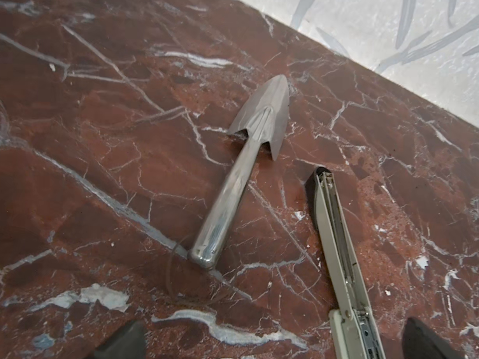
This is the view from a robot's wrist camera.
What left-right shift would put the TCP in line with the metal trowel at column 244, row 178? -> Around 0.024 m to the left.
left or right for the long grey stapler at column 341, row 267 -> I'm going with right.
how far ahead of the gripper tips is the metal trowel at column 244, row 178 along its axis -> That'd be 0.162 m.
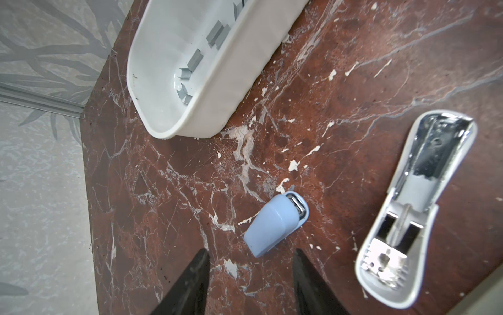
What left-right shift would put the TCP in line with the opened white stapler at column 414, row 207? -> Around 0.100 m to the right.
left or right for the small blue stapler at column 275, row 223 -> I'm going with right.
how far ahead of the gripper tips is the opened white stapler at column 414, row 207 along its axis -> That'd be 0.020 m.
